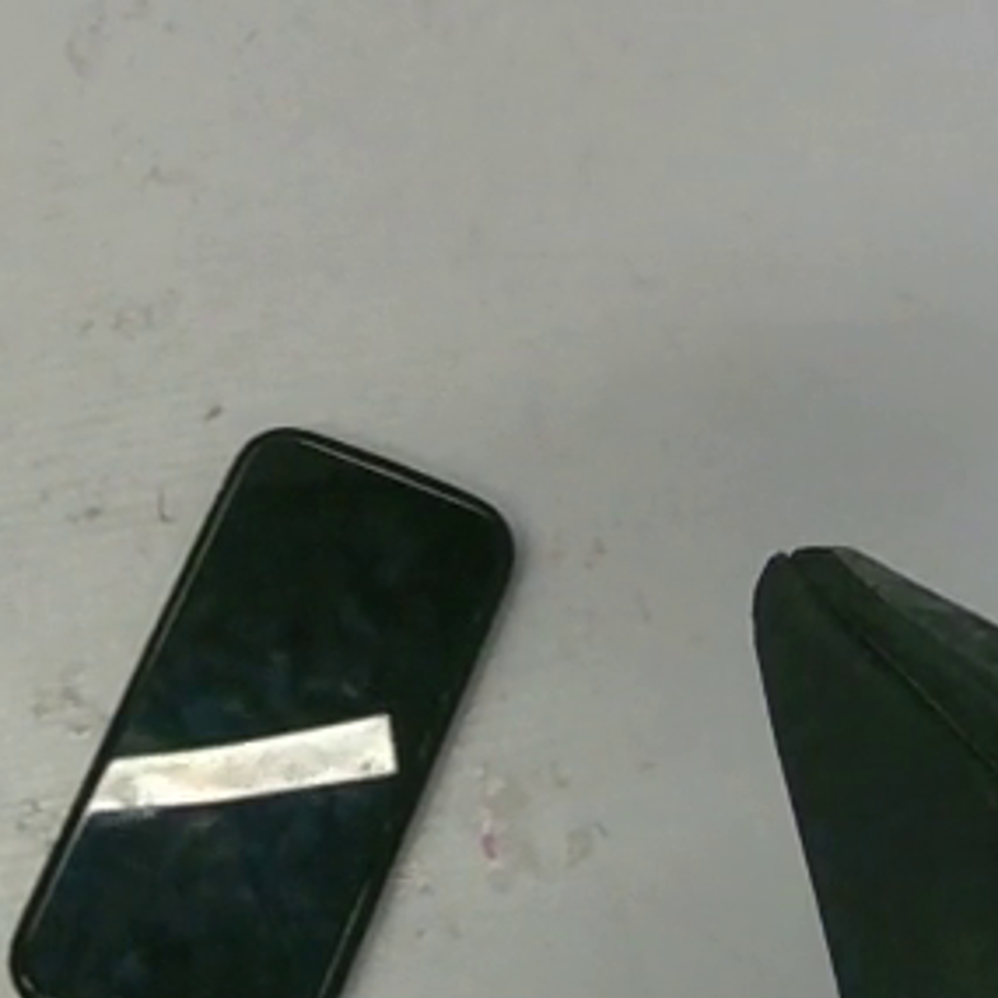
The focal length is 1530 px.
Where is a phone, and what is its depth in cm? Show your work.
Position in the image: (278, 726)
Endpoints: (120, 705), (404, 825)
Size in the image = √((404 - 120)² + (825 - 705)²) = 308 px
Actual size ≈ 7.4 cm
Depth = focal length · actual size / size in the image = 1530 · 7.4 / 308 = 36.8 cm
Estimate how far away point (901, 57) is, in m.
0.412
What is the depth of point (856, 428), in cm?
38.0
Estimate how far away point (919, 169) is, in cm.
40.1
